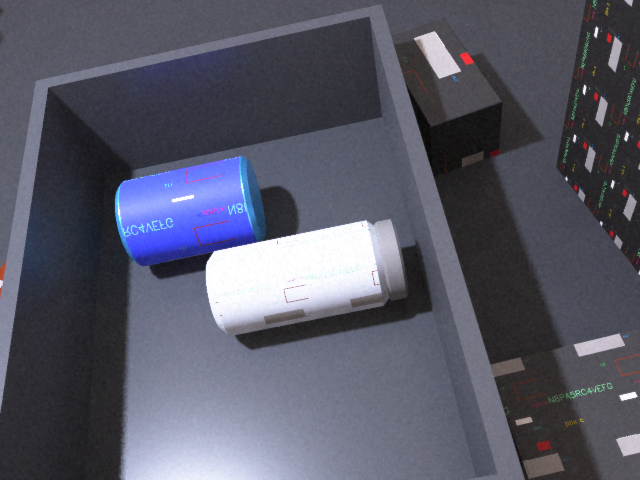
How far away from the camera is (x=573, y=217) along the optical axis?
0.567m

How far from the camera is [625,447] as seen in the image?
44.1 centimetres

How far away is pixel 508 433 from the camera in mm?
358

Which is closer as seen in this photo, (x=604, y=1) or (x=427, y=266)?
(x=604, y=1)

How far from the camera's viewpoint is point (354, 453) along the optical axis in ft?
1.586

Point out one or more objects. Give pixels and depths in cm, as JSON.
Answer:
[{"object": "can", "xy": [190, 211], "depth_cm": 54.7}]

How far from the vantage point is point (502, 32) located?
0.706 meters

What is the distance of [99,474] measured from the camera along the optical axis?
1.656 ft

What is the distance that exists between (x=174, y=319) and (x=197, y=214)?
0.092 m

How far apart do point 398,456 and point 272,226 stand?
22.9cm

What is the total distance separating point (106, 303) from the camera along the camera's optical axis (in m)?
0.590

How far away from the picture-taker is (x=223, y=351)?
1.791 feet

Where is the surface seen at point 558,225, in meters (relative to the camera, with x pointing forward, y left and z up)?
(0.565, -0.195, 0.012)

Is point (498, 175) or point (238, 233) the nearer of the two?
point (238, 233)

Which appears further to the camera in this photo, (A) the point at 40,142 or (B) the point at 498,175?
(B) the point at 498,175

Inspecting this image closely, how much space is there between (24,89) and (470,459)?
2.043 feet

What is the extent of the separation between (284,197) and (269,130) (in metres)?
0.074

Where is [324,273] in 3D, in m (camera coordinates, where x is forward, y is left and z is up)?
(0.499, -0.003, -0.024)
